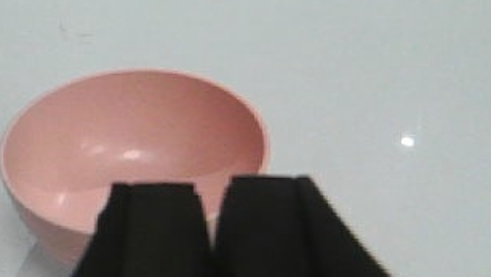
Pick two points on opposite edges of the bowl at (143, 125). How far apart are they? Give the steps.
True size ≈ 13.4 cm
Edge pixels: (8, 189), (259, 119)
Apparent size = √((259 − 8)² + (189 − 119)²) = 261 px
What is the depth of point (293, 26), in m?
0.617
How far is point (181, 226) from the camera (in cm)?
10.1
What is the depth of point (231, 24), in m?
0.617
